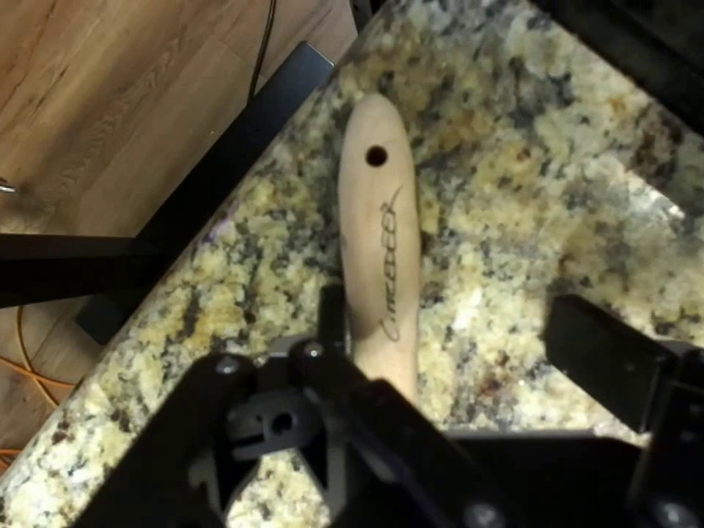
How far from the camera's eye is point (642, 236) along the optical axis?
0.156m

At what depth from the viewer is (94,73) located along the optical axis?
3.327 feet

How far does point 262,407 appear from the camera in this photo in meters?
0.113

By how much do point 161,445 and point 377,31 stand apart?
13.1 centimetres

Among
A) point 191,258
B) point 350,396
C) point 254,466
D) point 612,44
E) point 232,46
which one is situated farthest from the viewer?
point 232,46

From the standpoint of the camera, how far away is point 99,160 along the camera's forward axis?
1.022 m

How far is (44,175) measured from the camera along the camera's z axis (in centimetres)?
103.6

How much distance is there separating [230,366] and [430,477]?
0.054 m

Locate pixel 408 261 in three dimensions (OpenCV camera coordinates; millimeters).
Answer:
(16, -1, 153)

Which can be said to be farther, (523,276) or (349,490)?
(523,276)

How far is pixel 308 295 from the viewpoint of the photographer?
169mm

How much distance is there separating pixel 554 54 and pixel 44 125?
1.104 metres

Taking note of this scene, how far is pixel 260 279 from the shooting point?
17.1 centimetres

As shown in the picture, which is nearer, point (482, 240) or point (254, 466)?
point (254, 466)

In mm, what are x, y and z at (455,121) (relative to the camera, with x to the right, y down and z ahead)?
(31, -43, 161)

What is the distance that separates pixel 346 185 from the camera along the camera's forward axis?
0.154 meters

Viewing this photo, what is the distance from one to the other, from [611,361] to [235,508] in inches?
4.81

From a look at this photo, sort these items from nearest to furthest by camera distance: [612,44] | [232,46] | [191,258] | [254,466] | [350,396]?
1. [350,396]
2. [254,466]
3. [612,44]
4. [191,258]
5. [232,46]

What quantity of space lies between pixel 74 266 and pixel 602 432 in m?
0.723

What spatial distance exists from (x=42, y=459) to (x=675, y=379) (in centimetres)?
19.0

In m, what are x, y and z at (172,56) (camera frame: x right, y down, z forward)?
(-0.330, -0.384, 0.996)

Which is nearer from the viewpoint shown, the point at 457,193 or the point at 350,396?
the point at 350,396

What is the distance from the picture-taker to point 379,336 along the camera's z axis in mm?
155
